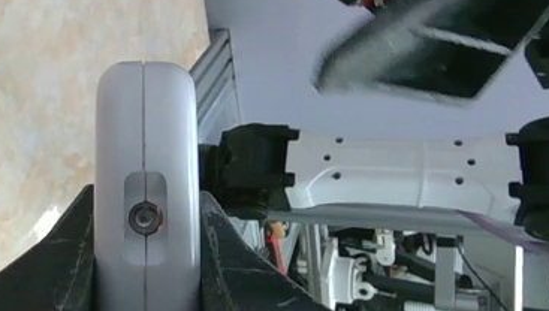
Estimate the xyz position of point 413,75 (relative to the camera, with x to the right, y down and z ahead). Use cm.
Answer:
(4.5, -2.7, 22.8)

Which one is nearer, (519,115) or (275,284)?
(275,284)

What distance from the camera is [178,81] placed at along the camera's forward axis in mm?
104

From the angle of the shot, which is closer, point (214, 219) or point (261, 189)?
point (214, 219)

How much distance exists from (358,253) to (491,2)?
1485mm

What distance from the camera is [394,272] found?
167.0 cm

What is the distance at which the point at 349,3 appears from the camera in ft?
0.89

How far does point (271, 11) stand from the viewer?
0.90 meters

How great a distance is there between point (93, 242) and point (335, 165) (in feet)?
1.70

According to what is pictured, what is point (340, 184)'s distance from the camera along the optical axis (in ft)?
2.00

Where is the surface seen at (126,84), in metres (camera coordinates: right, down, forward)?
(-0.024, -0.011, 0.102)

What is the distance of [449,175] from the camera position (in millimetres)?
590

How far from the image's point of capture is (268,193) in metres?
0.62

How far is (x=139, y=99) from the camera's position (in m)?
0.10

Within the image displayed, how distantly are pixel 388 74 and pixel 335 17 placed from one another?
0.69 meters

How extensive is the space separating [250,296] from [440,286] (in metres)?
1.12

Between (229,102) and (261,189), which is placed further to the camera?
(229,102)

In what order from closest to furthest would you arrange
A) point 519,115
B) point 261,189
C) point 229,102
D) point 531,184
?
point 531,184 → point 261,189 → point 519,115 → point 229,102

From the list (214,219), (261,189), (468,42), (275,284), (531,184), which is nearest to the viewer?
(275,284)

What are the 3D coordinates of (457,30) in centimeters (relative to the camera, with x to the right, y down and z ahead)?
(5.7, -4.0, 21.9)

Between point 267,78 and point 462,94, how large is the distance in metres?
0.72

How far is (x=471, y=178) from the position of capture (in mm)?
585

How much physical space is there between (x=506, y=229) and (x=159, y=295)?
23.76 inches
